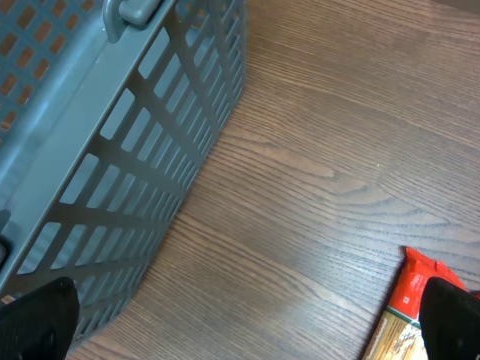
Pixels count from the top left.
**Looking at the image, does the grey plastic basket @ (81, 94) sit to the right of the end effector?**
No

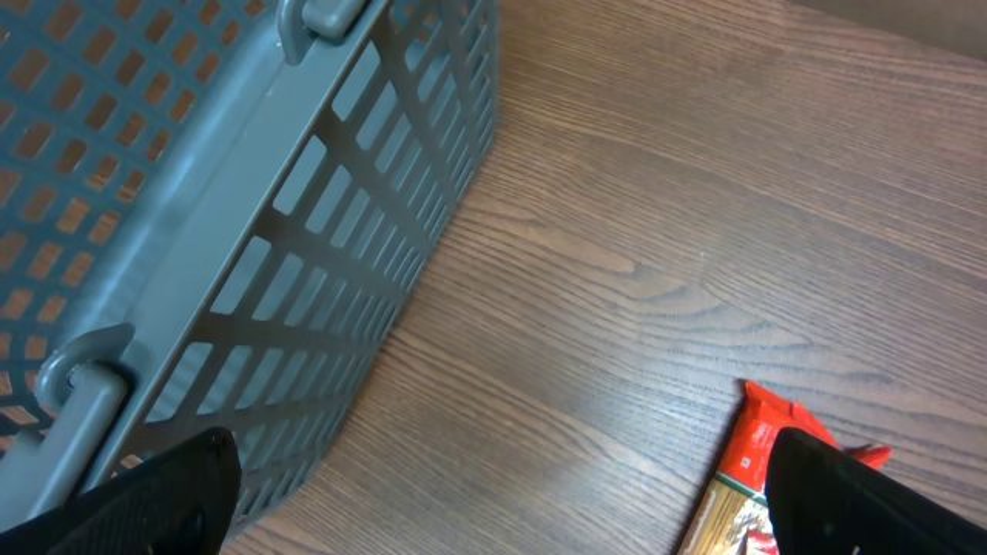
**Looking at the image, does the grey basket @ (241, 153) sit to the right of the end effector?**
No

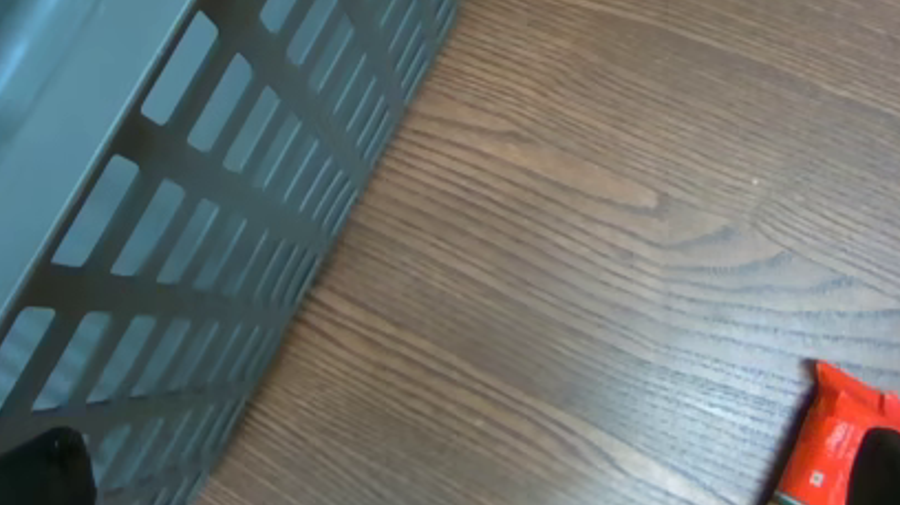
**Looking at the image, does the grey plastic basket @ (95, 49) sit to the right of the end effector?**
No

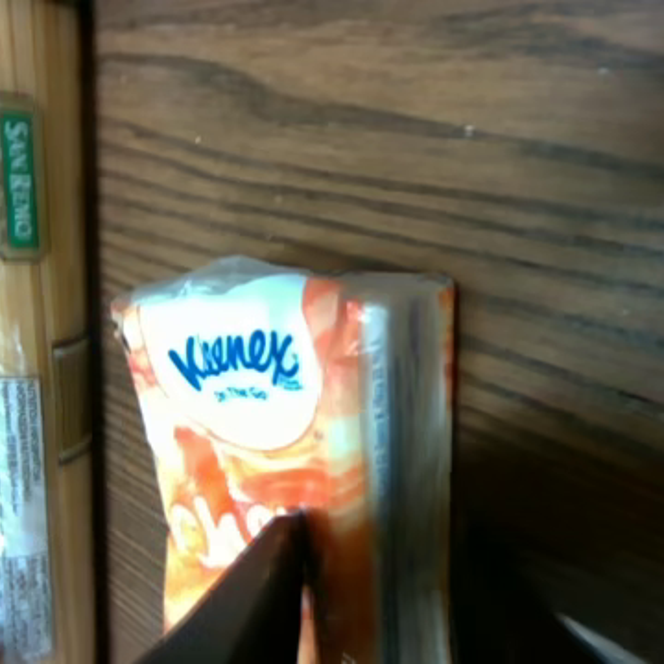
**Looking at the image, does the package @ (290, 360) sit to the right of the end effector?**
No

